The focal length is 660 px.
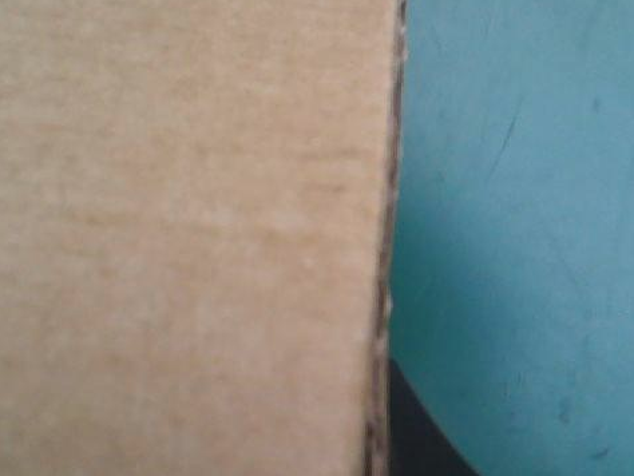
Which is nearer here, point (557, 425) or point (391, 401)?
point (391, 401)

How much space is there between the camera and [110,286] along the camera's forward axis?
0.224 ft

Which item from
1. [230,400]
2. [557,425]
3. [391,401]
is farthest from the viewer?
[557,425]

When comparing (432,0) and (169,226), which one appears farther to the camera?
(432,0)

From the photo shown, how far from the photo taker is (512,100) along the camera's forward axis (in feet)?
0.935

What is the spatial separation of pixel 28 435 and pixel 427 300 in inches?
9.56

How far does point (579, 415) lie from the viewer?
27.8 centimetres

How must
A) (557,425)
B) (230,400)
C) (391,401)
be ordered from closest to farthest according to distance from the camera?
(230,400) → (391,401) → (557,425)

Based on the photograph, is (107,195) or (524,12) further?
(524,12)

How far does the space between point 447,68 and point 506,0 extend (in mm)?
38

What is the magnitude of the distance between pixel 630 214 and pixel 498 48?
91mm

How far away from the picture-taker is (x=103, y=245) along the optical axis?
0.071 m

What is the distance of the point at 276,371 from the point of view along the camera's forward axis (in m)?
0.064

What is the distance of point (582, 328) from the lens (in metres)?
0.278

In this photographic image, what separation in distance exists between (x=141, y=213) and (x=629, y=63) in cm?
26.2

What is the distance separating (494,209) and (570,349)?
6.7 cm

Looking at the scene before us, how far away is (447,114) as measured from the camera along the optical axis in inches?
11.42

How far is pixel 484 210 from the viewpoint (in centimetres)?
28.6

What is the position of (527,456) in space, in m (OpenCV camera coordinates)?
(0.090, 0.093, 0.282)

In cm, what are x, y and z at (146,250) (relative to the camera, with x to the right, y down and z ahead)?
(-1.8, 0.1, 7.1)

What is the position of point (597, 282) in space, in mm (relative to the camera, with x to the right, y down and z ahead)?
(118, 19, 277)

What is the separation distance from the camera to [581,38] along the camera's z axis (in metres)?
0.280
